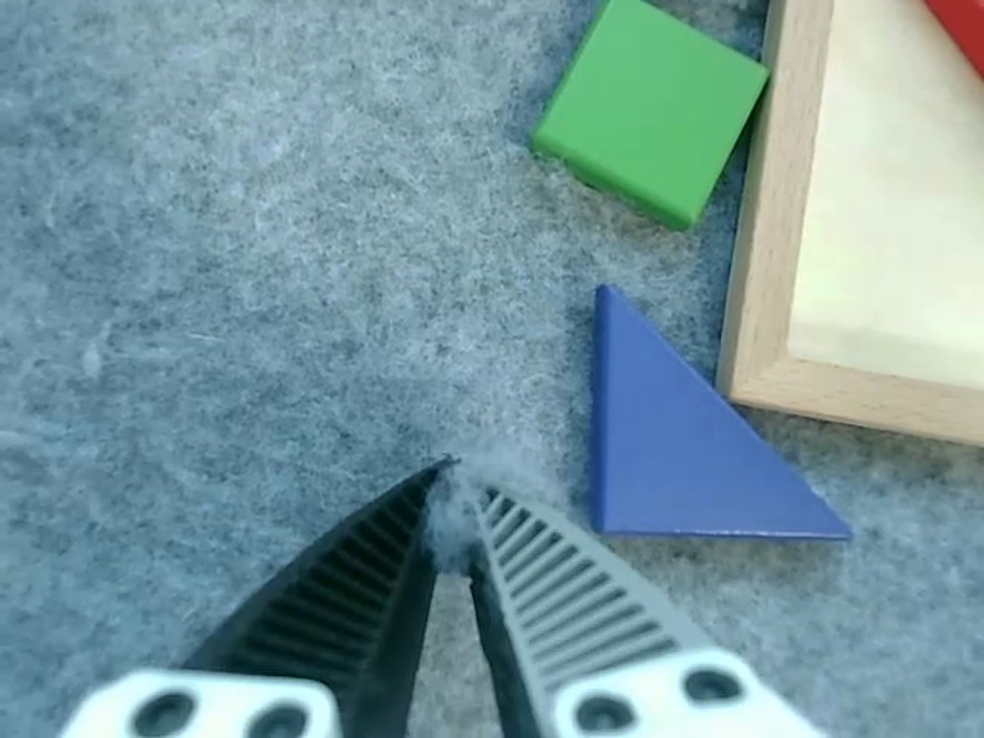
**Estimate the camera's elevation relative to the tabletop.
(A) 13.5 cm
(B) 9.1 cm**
A

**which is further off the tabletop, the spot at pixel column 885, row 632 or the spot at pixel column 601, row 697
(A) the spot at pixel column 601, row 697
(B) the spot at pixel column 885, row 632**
A

